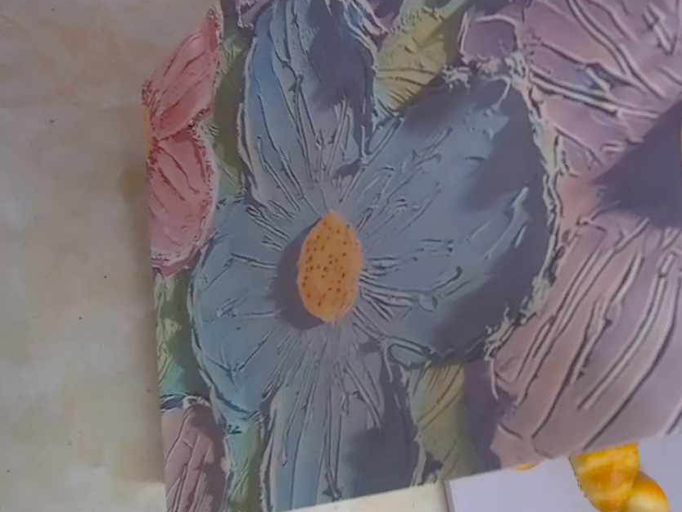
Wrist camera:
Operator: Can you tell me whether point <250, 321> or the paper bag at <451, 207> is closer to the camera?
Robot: the paper bag at <451, 207>
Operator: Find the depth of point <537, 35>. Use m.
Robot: approximately 0.124 metres
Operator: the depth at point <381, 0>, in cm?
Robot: approximately 17.0 centimetres
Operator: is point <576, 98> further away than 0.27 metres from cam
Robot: nope
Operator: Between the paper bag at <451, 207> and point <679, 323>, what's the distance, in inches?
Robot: approximately 2.6 inches
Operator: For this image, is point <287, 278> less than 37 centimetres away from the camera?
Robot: yep
